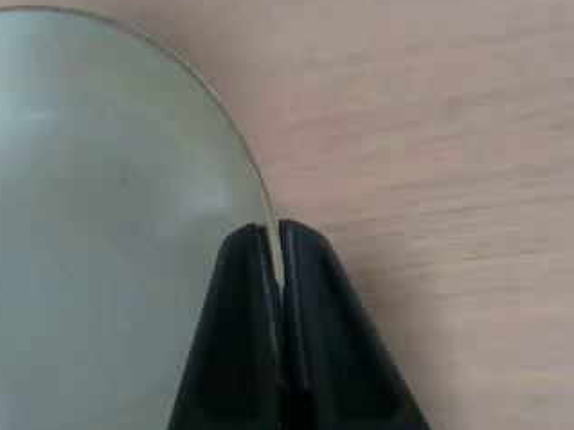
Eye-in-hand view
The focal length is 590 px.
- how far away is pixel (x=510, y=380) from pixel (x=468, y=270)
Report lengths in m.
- 0.031 meters
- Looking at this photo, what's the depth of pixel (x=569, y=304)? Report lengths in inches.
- 6.3 inches
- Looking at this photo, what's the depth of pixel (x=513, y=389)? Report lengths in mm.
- 153 millimeters
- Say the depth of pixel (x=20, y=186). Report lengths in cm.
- 16.7 centimeters
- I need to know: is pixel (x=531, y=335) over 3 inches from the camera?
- yes
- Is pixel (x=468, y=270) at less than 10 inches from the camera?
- yes
